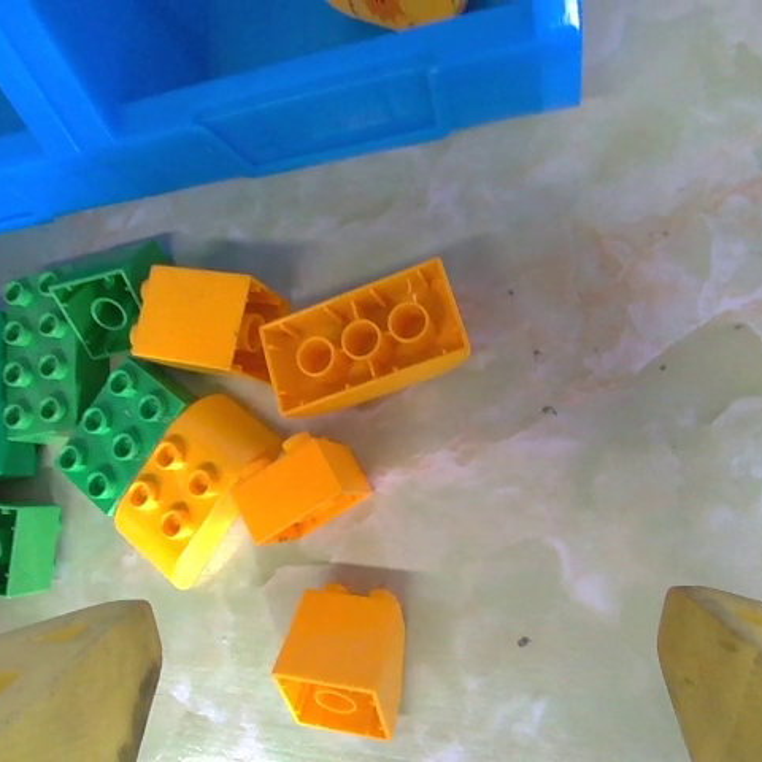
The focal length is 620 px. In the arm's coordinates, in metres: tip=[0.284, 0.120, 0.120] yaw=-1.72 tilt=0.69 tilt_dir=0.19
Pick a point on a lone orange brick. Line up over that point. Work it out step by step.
Lone orange brick: at (342, 659)
Spot straight below the gripper: (500, 565)
Gap right in the image ≈ -0.043 m
Gap up in the image ≈ -0.024 m
Image right, in the arm's axes = (cos(yaw), sin(yaw)) = (cos(-1.72), sin(-1.72)) = (-0.149, -0.989)
Image up, in the arm's axes = (-sin(yaw), cos(yaw)) = (0.989, -0.149)
Move = gap right × image right + gap up × image up = -0.043 × (-0.149, -0.989) + (-0.024) × (0.989, -0.149) = (-0.017, 0.046) m
Target = tip + move = (0.284, 0.120) + (-0.017, 0.046) = (0.267, 0.166) m
Length of the move = √((-0.017)² + 0.046²) = 0.049 m
Lined up to begin with (within 0.02 m)? 0.049 ≥ 0.02, so no
